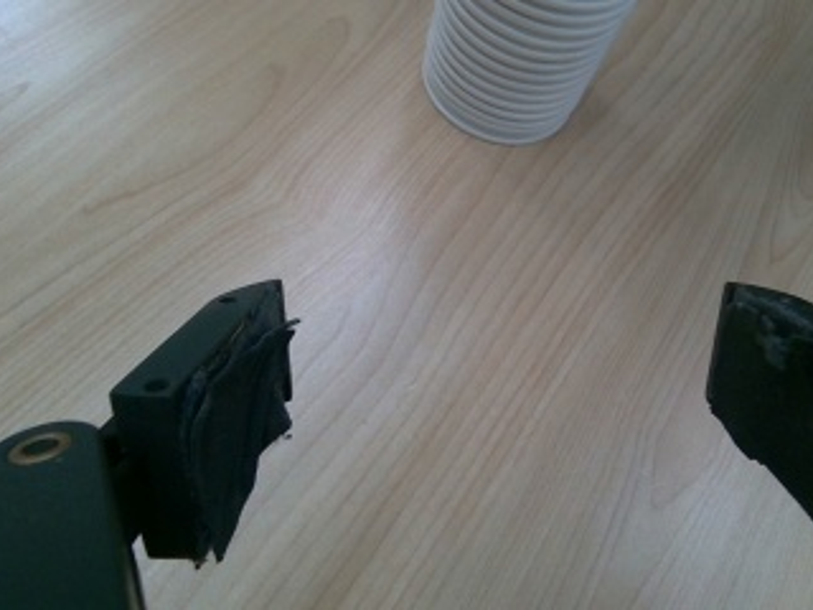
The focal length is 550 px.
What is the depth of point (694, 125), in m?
0.267
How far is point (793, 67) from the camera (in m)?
0.299
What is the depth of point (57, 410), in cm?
16.9
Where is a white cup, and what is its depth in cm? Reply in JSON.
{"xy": [517, 52], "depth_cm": 19.6}
